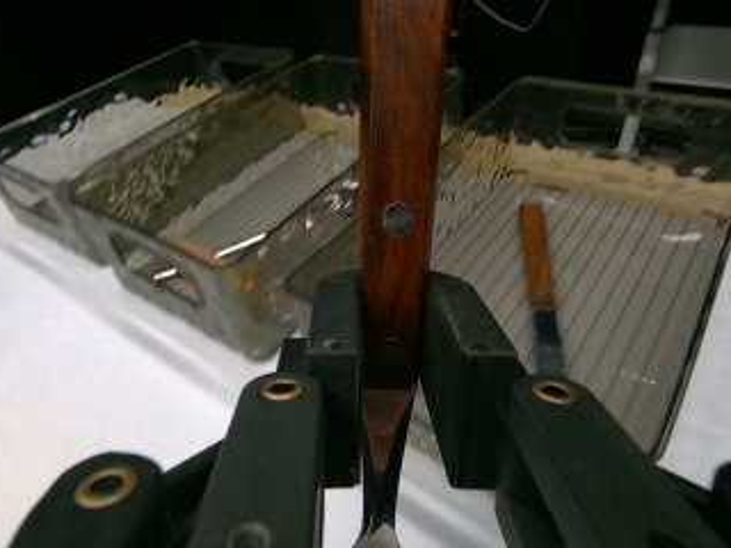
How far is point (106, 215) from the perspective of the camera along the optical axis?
0.287 metres

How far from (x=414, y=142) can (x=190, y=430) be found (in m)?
0.231

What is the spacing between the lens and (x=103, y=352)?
0.309 m

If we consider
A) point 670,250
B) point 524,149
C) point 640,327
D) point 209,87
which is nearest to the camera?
point 640,327

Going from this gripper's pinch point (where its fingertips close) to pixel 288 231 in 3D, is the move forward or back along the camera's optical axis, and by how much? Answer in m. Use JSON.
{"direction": "forward", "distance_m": 0.152}

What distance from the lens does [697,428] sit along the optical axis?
0.233 metres

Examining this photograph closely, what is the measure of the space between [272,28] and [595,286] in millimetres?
1399

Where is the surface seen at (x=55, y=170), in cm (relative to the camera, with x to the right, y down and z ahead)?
(-29.6, -9.9, 45.7)

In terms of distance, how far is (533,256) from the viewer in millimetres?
314

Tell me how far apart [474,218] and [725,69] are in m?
1.392

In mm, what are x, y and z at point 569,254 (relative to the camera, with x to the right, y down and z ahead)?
(132, -13, 327)

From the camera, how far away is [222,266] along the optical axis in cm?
24.0

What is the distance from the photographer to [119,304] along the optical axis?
34.1 centimetres

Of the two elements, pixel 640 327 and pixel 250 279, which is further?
pixel 640 327

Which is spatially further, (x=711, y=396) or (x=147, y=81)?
(x=147, y=81)

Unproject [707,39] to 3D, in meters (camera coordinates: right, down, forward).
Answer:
(0.883, -0.607, 1.325)

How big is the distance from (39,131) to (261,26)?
1173 millimetres

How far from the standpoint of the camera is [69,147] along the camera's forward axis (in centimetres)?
46.3

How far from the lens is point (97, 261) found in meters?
0.378

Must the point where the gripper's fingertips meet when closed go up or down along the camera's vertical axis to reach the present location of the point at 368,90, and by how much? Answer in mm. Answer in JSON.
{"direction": "up", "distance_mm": 36}

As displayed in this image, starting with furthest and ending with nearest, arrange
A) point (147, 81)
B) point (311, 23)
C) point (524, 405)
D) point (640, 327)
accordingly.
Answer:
point (311, 23), point (147, 81), point (640, 327), point (524, 405)

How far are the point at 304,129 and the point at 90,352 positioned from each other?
29.1 centimetres

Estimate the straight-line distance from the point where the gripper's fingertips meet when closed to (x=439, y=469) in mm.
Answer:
148

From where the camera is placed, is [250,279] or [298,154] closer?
[250,279]

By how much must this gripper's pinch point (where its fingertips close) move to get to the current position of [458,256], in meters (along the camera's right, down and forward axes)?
(0.059, -0.018, 0.224)

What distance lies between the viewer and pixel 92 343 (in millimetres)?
315

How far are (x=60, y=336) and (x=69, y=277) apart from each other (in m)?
0.067
